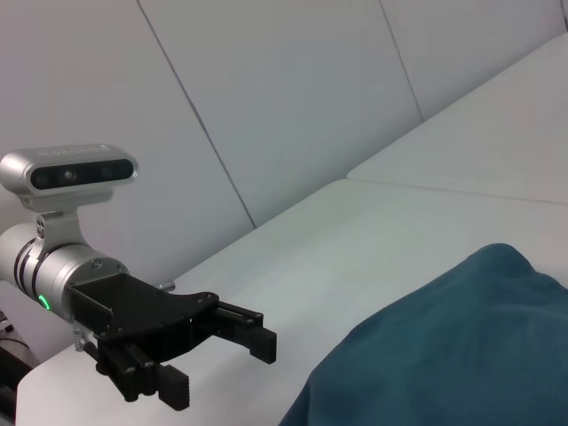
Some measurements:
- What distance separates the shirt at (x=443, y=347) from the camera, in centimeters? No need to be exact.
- 41cm, roughly.
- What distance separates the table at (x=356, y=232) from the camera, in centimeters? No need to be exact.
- 70cm, roughly.
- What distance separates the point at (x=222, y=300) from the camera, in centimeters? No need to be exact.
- 69cm, roughly.
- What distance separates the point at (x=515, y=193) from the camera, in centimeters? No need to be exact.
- 60cm, roughly.
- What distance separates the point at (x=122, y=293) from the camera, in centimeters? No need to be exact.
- 40cm, roughly.
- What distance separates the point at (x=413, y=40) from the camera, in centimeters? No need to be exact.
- 99cm, roughly.
